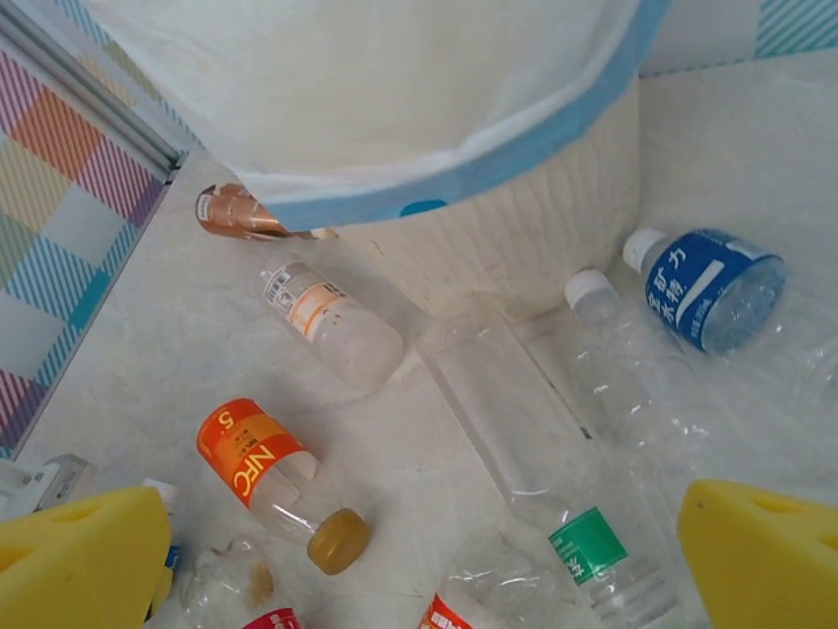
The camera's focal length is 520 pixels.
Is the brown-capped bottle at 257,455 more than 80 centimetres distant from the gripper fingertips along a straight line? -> nope
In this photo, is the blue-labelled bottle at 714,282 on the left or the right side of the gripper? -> right
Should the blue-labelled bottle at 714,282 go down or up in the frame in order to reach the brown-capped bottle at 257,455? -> down
